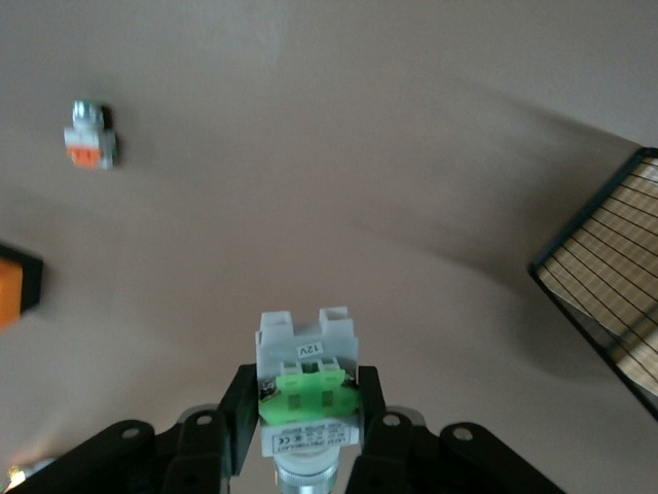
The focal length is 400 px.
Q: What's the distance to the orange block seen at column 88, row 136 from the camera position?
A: 398mm.
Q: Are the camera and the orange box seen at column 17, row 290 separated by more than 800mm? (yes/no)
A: No.
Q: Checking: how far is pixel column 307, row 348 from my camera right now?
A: 144mm.
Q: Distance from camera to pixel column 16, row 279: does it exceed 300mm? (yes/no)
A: Yes.
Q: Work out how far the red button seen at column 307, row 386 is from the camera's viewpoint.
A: 140mm.
